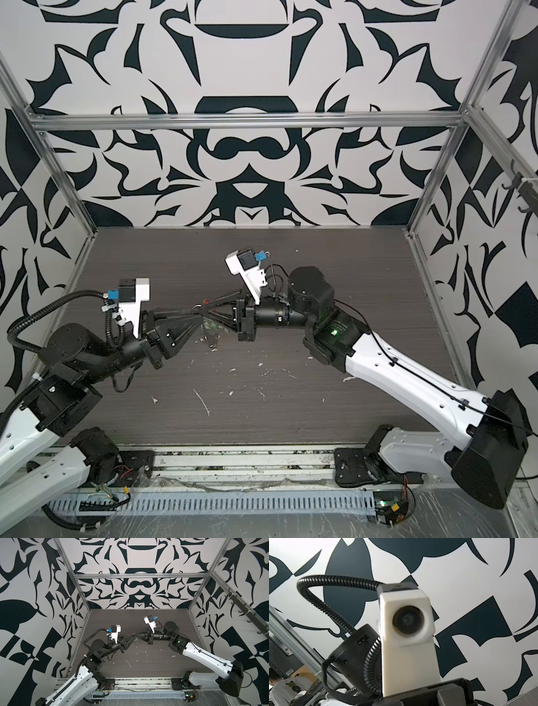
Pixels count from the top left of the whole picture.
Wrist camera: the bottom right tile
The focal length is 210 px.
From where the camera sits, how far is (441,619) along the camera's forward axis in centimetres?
63.2

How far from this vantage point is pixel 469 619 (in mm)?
617

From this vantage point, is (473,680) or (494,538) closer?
(494,538)

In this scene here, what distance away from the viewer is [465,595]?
604mm

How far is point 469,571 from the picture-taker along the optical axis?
1.924 feet

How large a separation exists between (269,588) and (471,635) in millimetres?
568

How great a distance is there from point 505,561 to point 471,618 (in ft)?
0.566

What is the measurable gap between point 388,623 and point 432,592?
48.0 cm

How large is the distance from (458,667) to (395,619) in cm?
55.5

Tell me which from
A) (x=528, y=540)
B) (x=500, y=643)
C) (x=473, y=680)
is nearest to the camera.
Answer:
(x=528, y=540)

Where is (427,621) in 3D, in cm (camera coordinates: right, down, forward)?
(1.8, 0.0, 15.7)

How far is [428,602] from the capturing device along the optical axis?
0.154 meters

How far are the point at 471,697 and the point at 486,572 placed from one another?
0.477 meters

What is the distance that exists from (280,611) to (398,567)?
1.164 feet

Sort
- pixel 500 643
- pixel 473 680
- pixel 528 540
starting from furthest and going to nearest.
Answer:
pixel 473 680 → pixel 500 643 → pixel 528 540

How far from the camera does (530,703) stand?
0.516 m

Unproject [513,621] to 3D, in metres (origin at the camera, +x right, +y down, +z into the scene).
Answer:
(0.332, -0.007, 0.594)

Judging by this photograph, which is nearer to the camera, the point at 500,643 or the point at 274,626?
the point at 500,643

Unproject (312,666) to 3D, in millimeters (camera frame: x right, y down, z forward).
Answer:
(-264, 132, 711)

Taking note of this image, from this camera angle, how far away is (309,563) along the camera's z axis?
0.659 metres

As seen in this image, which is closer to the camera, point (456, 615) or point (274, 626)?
point (456, 615)

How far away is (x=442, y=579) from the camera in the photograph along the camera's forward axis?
60.4 cm

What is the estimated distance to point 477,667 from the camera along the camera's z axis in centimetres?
64.9
